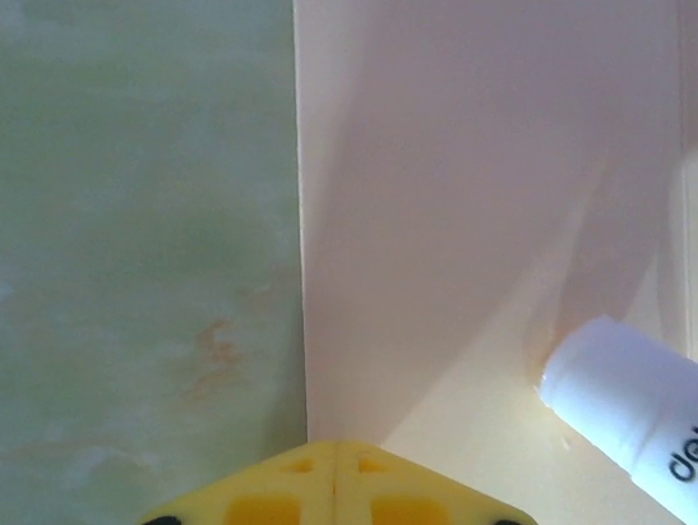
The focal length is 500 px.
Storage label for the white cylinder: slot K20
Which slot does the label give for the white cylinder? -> Slot K20
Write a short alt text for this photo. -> A yellow gripper above a pale pinkish surface beside a green marbled one, with a white cylinder lying at the right.
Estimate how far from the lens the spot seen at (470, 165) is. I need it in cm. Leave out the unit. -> 10.5
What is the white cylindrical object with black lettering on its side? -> It looks like a white glue stick or a similar tube, partly cut off by the edge of the photo.
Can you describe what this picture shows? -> A close view from a gripper shows its yellow fingers at the bottom, a green marbled surface on the left, and a pale pinkish surface on the right with shadows and a white lettered cylinder on it.
